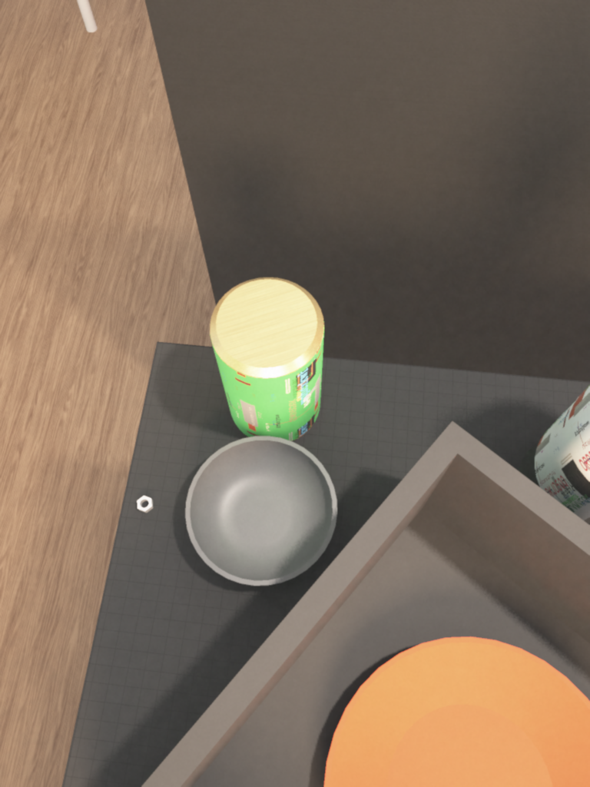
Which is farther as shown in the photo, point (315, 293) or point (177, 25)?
point (315, 293)

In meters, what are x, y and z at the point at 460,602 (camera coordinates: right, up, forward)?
(0.107, -0.135, 0.442)

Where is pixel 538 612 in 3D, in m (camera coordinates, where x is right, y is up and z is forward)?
(0.156, -0.141, 0.439)

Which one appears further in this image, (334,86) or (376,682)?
(334,86)

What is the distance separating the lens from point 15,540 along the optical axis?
1279 mm

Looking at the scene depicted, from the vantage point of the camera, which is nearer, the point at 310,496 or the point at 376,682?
the point at 376,682

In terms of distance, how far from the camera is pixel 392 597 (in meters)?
0.444

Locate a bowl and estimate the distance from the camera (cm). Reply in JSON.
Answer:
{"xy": [261, 510], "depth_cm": 46.8}

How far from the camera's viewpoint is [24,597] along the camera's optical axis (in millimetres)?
1238

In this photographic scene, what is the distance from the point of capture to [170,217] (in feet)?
5.146

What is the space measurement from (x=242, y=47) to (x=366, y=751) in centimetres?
46.4

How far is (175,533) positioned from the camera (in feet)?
1.532

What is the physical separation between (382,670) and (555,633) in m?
0.118

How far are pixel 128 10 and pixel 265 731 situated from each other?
1937 millimetres

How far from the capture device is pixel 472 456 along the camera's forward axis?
1.176ft

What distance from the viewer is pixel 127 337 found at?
4.746 ft

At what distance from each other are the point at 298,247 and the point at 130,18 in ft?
4.903

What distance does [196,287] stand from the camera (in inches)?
58.79
